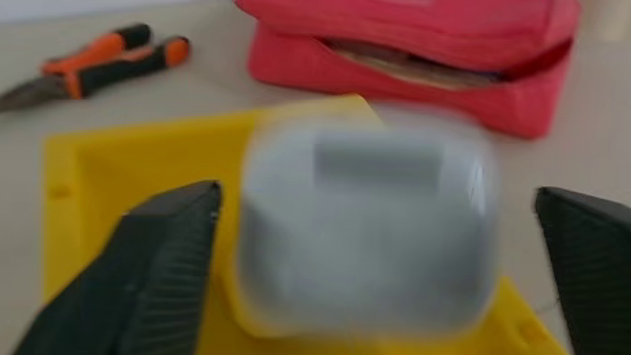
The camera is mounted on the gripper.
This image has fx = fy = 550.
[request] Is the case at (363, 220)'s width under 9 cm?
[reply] yes
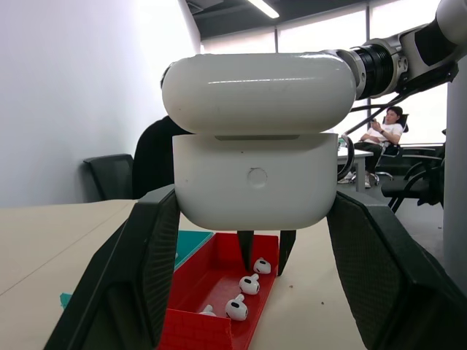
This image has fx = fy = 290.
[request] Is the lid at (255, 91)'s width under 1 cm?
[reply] no
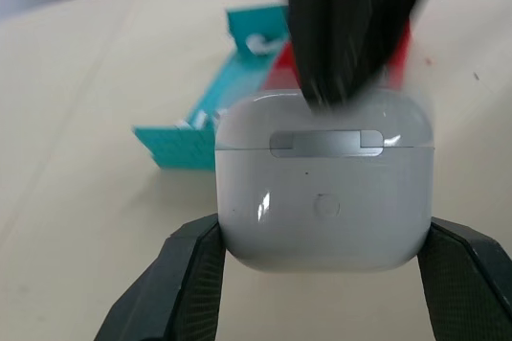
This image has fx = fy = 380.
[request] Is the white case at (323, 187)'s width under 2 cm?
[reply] no
